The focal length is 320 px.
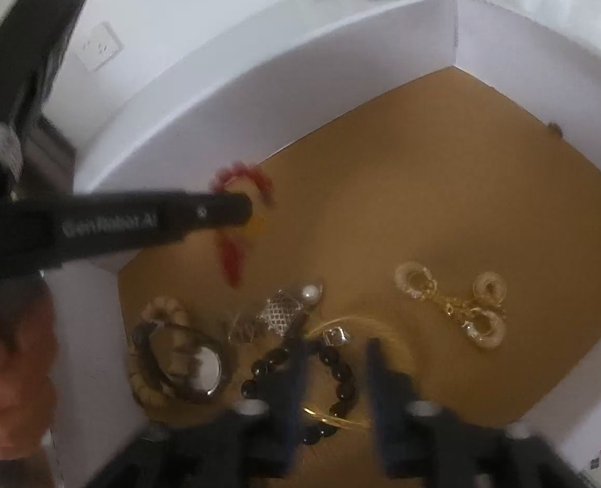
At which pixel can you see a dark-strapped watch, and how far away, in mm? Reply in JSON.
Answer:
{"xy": [205, 365], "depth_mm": 211}

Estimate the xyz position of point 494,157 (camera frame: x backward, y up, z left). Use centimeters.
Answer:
(-22.3, 7.5, -15.8)

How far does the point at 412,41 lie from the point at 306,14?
384 mm

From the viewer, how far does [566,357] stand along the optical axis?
0.452 ft

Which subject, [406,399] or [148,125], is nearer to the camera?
[406,399]

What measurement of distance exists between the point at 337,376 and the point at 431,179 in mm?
163

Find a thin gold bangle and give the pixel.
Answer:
[372,322]

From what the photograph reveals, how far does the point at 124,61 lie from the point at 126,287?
21.96 inches

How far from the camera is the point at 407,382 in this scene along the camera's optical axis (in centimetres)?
8.8

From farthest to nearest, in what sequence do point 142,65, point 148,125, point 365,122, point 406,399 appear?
point 142,65 > point 148,125 > point 365,122 > point 406,399

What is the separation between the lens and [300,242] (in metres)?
0.244

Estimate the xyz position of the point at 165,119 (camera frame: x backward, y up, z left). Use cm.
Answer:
(-23.5, 10.3, 11.4)

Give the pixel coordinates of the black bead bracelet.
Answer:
(336, 376)

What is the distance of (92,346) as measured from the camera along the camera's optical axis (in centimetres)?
21.5

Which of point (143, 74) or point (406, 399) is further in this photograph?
point (143, 74)

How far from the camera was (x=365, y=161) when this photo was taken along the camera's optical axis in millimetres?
262

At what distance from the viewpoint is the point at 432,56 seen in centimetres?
27.8

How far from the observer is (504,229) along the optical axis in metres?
0.193

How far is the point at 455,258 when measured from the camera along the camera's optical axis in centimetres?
19.7

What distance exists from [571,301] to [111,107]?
842 millimetres
